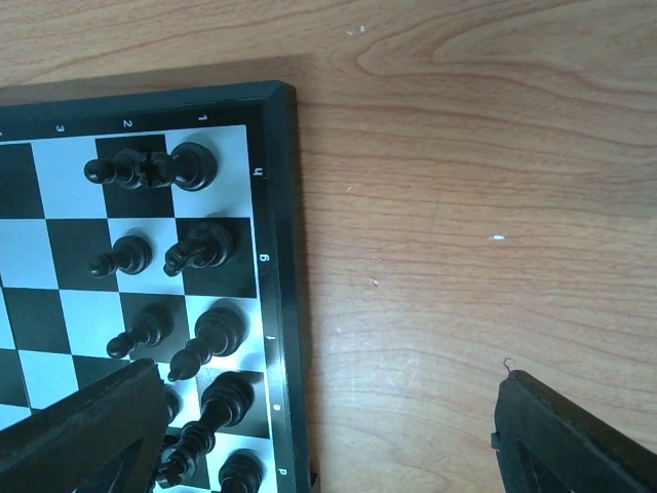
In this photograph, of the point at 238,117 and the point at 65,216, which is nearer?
the point at 238,117

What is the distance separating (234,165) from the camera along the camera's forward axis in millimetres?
145

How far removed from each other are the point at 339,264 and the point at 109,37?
5.18 inches

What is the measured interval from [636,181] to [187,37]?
0.170 meters

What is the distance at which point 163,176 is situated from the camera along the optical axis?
123mm

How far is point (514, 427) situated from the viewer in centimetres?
8.5

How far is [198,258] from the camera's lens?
136mm

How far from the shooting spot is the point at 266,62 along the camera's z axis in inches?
5.91

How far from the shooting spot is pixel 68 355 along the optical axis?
18.3 centimetres

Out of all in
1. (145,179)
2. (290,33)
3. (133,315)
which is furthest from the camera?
(133,315)

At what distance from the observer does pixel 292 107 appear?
146 millimetres

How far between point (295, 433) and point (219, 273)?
2.89 inches

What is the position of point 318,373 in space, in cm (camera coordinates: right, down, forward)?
(-0.5, 5.5, 17.5)

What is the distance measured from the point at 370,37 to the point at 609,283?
121mm

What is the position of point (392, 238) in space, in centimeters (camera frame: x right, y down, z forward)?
(2.4, -0.3, 15.4)

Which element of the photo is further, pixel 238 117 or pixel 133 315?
pixel 133 315

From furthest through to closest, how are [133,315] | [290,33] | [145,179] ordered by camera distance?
[133,315], [290,33], [145,179]

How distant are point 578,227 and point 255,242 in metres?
0.115

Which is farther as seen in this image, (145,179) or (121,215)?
(121,215)

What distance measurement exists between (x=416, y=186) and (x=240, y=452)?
13.4 centimetres

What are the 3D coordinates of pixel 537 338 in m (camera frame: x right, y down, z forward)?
(0.079, 0.035, 0.151)

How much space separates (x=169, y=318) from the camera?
0.542 feet

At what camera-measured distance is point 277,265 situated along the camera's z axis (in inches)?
5.89
